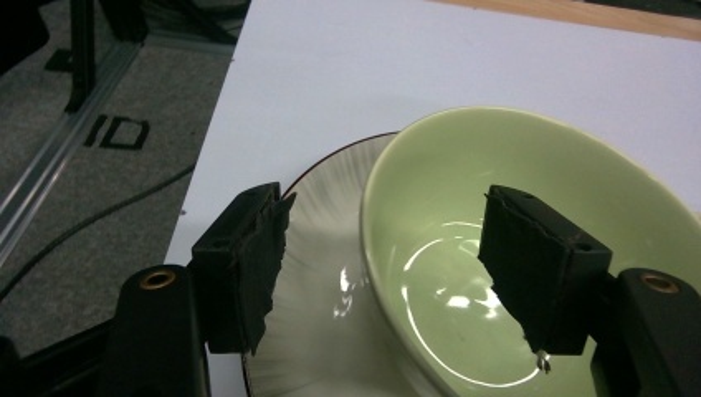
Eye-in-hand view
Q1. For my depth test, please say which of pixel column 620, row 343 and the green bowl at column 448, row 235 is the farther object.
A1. the green bowl at column 448, row 235

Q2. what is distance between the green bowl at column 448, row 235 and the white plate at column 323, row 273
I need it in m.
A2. 0.06 m

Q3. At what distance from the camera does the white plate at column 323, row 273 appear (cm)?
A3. 16 cm

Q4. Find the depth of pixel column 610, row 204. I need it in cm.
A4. 14 cm

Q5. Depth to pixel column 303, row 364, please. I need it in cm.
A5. 14 cm

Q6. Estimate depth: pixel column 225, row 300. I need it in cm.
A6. 7 cm

